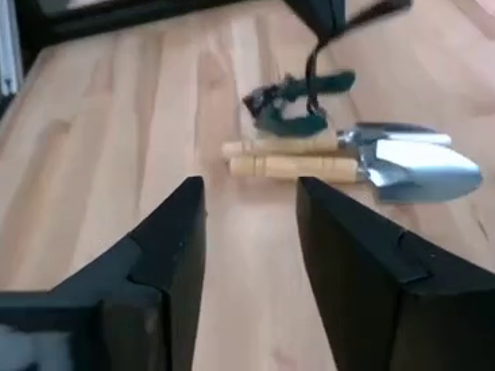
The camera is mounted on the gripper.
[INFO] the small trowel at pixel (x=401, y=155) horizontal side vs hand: Right.
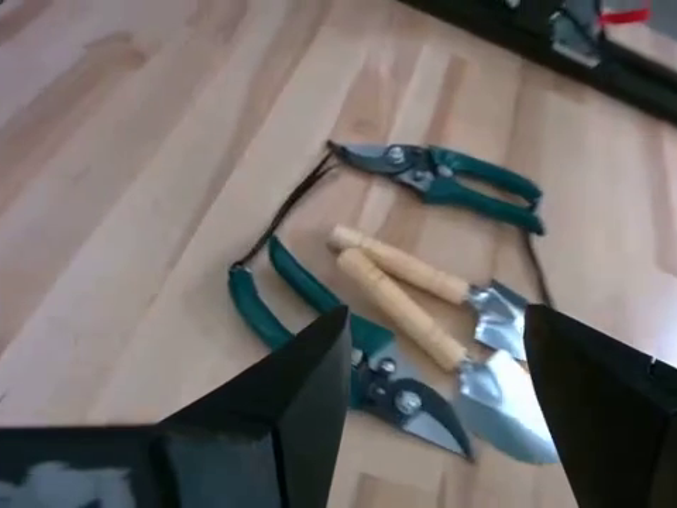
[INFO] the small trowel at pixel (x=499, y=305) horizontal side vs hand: Right.
